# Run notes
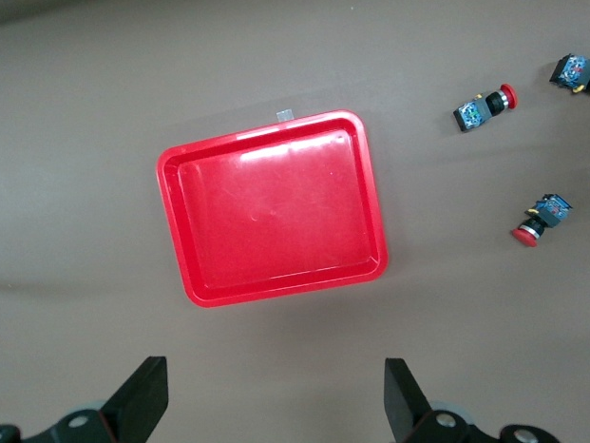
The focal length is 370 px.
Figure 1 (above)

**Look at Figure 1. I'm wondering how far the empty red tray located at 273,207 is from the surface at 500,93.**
37.3 cm

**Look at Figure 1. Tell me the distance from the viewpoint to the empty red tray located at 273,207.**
59.7 cm

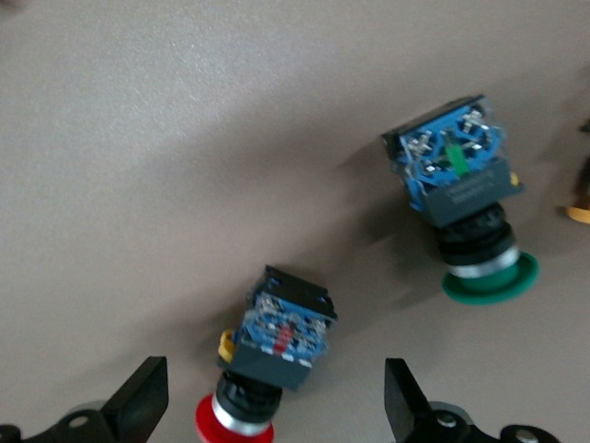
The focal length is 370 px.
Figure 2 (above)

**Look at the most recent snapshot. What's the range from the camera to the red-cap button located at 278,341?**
14.9 cm

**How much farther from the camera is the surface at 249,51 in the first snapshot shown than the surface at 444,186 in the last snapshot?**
43.2 cm

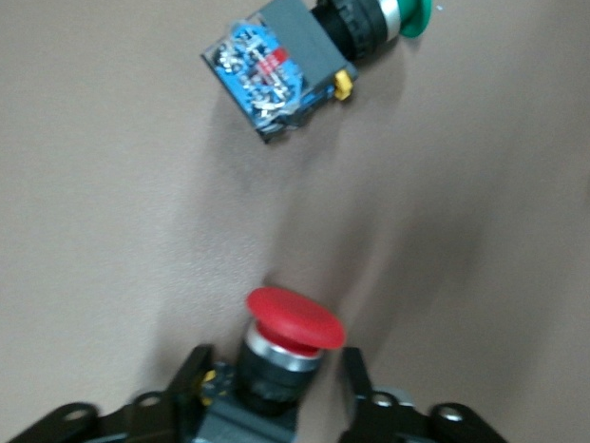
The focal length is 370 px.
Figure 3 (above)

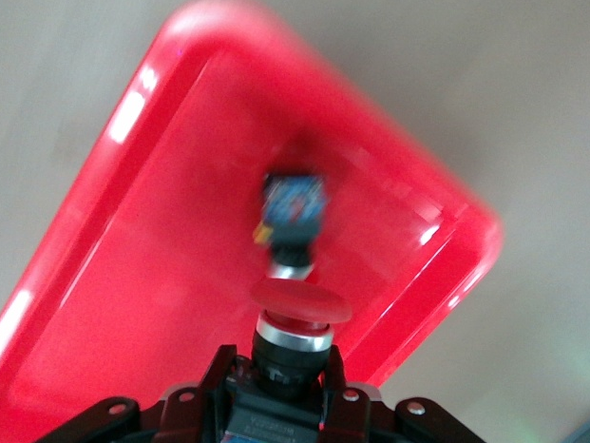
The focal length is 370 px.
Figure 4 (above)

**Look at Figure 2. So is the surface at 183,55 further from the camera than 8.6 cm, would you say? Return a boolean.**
true

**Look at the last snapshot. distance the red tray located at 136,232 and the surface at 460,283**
22.9 cm

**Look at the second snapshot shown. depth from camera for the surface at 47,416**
18.6 cm

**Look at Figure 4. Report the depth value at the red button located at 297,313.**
12.9 cm

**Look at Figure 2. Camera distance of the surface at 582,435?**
20.9 cm

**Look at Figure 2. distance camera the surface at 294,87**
15.1 cm

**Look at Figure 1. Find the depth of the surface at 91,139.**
62.0 cm

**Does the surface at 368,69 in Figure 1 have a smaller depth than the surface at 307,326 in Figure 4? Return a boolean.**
false

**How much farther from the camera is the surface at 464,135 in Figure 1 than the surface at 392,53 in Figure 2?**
40.3 cm

